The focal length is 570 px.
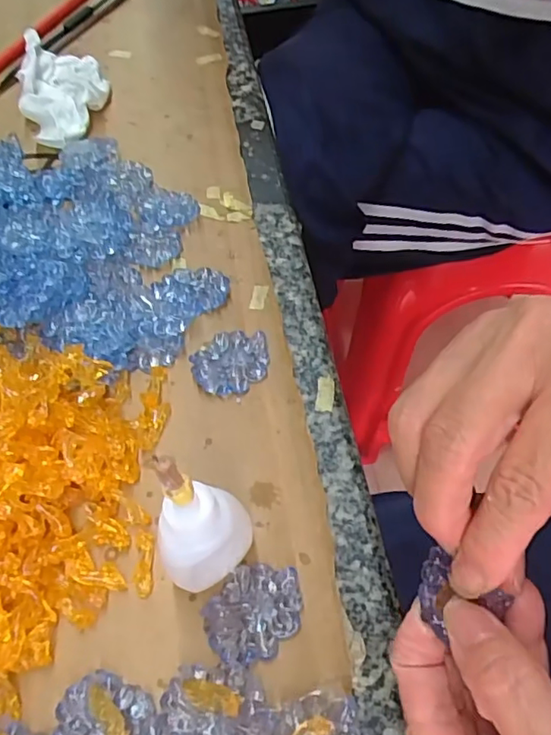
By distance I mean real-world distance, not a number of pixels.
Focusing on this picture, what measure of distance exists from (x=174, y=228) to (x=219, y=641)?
0.210 metres

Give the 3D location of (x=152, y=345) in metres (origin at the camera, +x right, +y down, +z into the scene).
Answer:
(-0.059, -0.010, 0.275)

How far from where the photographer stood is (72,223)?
30.0cm

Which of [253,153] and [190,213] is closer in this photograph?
[190,213]

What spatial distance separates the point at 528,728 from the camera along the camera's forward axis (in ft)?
0.490

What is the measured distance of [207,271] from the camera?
30.2 cm

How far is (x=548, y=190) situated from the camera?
0.534 metres

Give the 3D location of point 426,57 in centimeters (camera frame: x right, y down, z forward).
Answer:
(13.3, -27.2, 50.5)

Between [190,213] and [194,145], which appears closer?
[190,213]

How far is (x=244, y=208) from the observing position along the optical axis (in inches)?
13.01

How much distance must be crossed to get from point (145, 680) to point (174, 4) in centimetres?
45.9

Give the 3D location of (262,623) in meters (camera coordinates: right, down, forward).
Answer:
(-0.005, 0.095, 0.214)

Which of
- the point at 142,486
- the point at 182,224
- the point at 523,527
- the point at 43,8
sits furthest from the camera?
the point at 43,8

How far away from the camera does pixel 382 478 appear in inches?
39.23

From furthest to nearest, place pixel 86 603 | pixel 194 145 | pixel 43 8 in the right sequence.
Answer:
pixel 43 8, pixel 194 145, pixel 86 603

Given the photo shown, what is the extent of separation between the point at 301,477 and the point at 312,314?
91 mm

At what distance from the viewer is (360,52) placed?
1.643 feet

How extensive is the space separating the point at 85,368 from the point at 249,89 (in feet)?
0.817

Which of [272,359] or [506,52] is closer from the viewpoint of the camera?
[272,359]

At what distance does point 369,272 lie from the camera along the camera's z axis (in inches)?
23.52

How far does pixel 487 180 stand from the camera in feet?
1.736

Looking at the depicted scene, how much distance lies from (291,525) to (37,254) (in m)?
0.187

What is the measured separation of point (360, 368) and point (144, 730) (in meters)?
0.766
